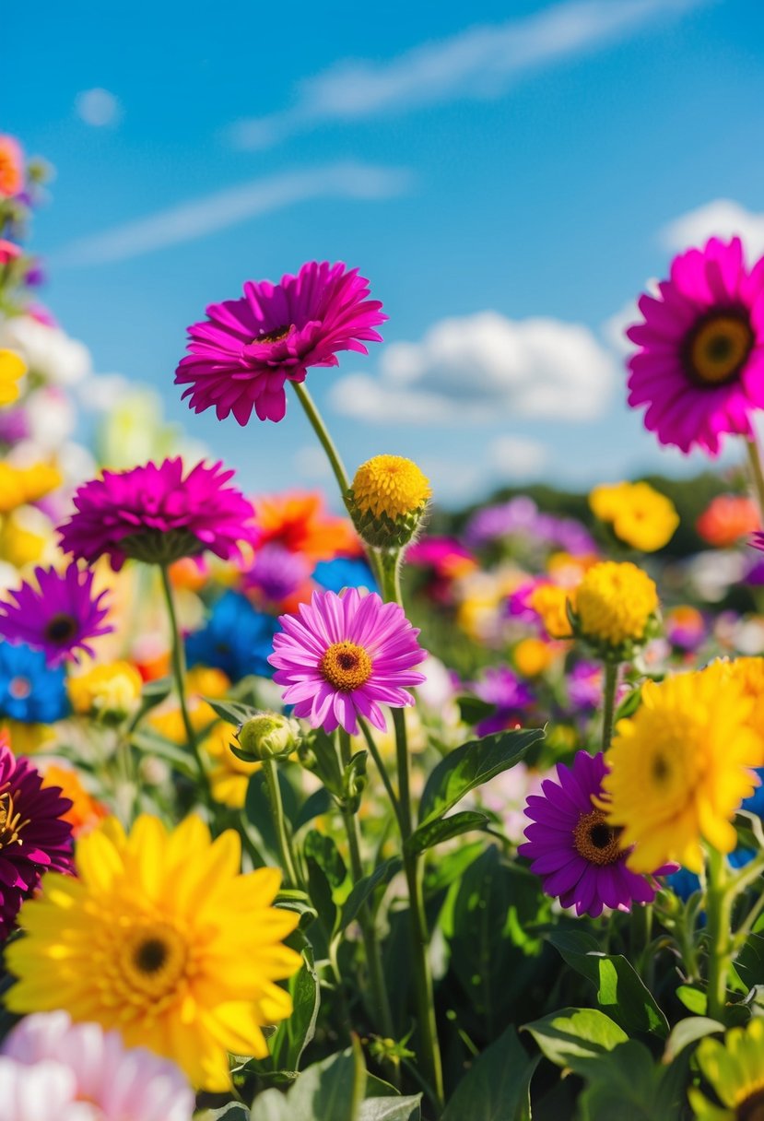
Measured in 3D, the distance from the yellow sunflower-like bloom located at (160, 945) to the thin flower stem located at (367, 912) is 0.160 metres.
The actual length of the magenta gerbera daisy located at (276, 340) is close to 0.090 metres.
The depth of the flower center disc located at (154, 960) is 0.474 metres.
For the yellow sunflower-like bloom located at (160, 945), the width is 0.093 metres.
